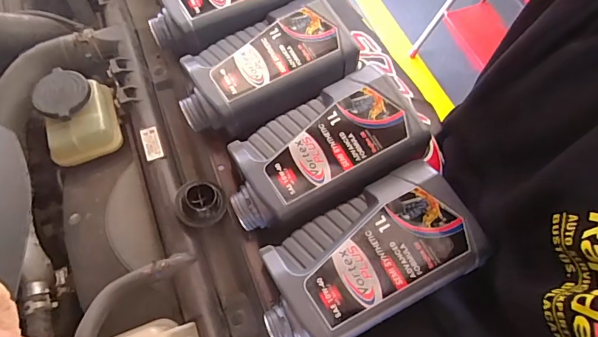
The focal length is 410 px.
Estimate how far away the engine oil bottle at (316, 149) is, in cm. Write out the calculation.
Edges: (231, 204), (409, 102)
Actual span ≈ 22.3 cm
Apparent span = √((409 − 231)² + (204 − 102)²) = 205 px
Distance = focal length × actual span ÷ apparent span = 410 × 22.3 ÷ 205 = 44.6 cm
